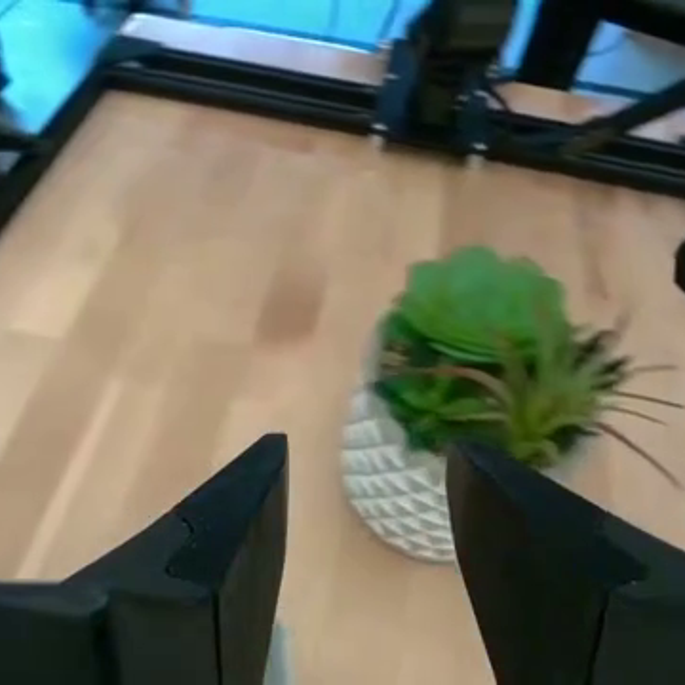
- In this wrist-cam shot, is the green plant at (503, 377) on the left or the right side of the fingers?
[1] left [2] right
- 2
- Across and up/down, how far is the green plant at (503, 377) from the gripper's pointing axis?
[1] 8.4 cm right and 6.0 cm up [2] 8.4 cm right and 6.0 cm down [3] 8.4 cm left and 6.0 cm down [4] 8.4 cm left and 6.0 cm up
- 2
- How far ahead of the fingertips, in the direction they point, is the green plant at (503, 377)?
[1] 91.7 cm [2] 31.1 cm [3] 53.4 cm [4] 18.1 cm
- 4
